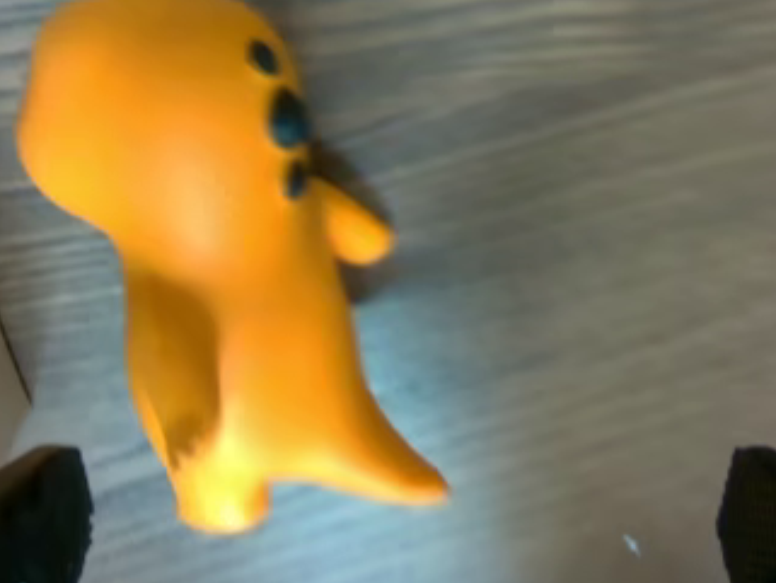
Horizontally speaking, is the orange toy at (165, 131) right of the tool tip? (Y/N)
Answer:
N
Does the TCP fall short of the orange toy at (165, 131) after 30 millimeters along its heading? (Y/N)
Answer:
Y
